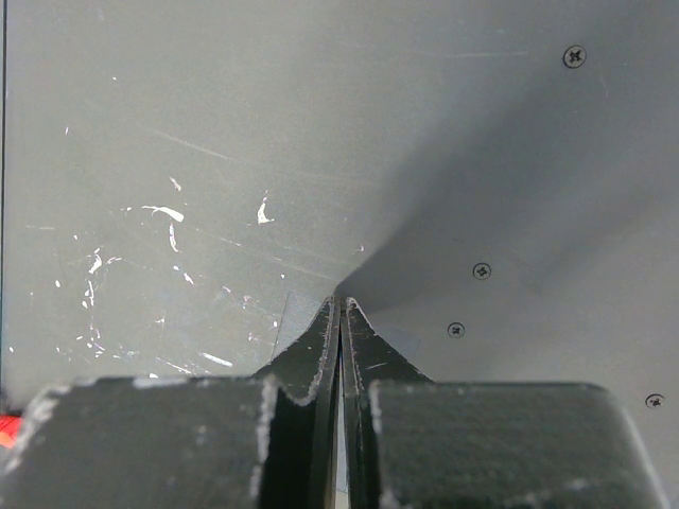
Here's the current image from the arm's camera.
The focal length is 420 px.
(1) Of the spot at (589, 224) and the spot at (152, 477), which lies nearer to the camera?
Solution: the spot at (152, 477)
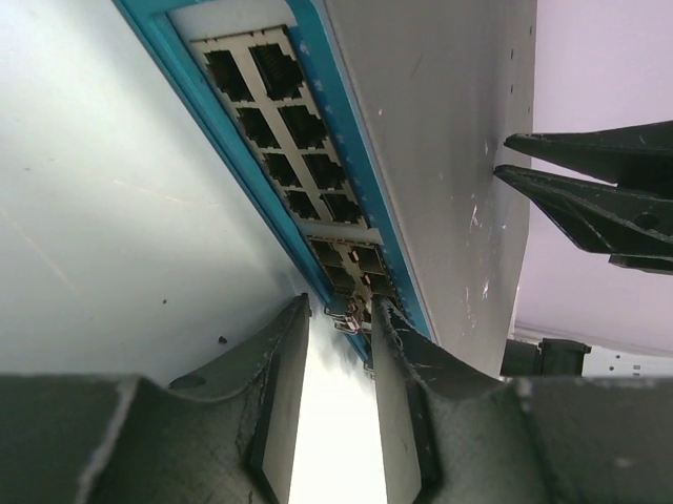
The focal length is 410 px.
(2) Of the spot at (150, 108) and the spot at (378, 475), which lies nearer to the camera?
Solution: the spot at (150, 108)
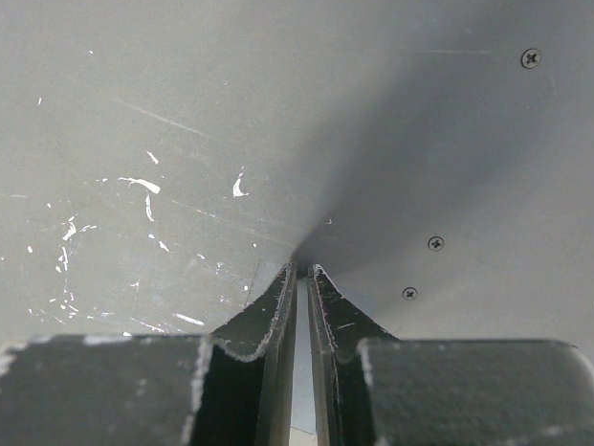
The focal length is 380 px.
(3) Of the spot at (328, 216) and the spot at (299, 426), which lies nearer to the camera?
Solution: the spot at (328, 216)
